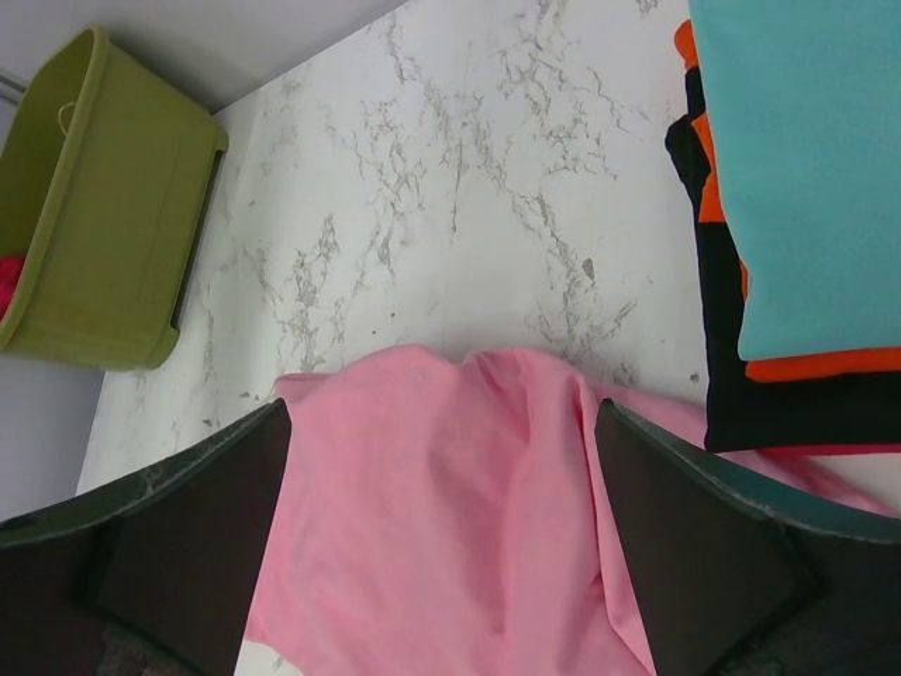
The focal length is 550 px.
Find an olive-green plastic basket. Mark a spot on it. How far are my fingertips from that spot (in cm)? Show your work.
Where the fingertips would meet: at (440, 416), depth ≈ 14.9 cm
Olive-green plastic basket: at (107, 158), depth ≈ 56.6 cm
Forward = object depth - fingertip depth = 56.6 - 14.9 = 41.7 cm
Right of the fingertips ≈ -35.2 cm
Down from the fingertips ≈ -20.9 cm
Total distance = √(forward² + right² + down²) = √(41.7² + (-35.2)² + (-20.9)²) = 58.4 cm
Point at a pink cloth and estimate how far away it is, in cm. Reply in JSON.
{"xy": [445, 542], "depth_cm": 30.8}
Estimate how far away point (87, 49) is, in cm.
63.2
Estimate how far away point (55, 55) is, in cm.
65.7
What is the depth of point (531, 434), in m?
0.31
